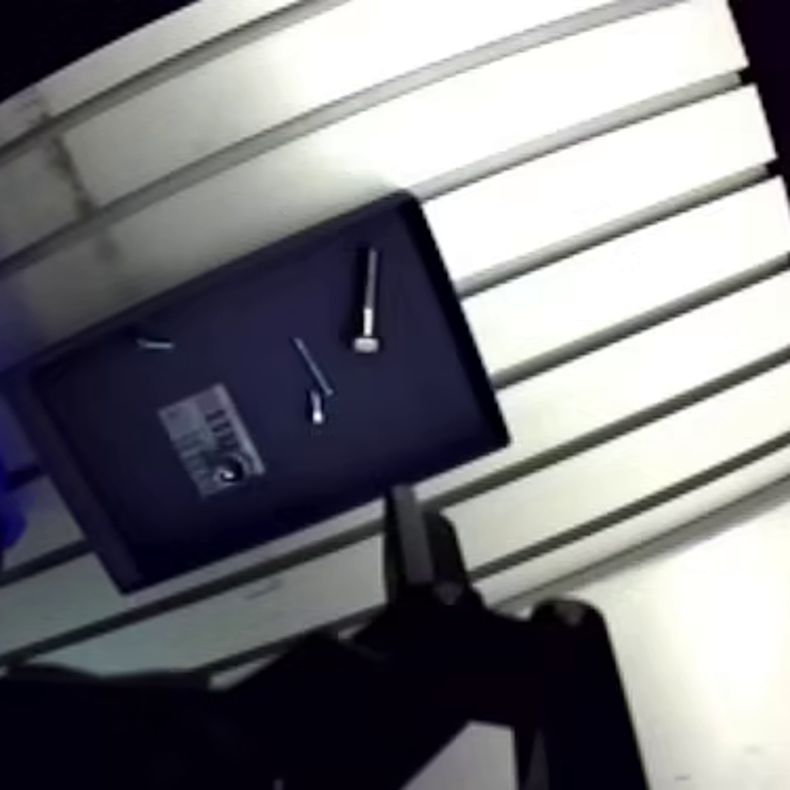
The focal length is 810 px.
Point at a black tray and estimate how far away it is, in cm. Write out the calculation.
Position in the image: (164, 509)
Edge pixels: (56, 480), (463, 315)
Span in the image = √((463 - 56)² + (480 - 315)²) = 439 px
Physical span ≈ 20.8 cm
Depth = focal length · physical span / span in the image = 810 · 20.8 / 439 = 38.4 cm
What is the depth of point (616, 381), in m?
0.393
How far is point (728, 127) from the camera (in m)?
0.348
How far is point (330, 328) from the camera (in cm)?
37.6
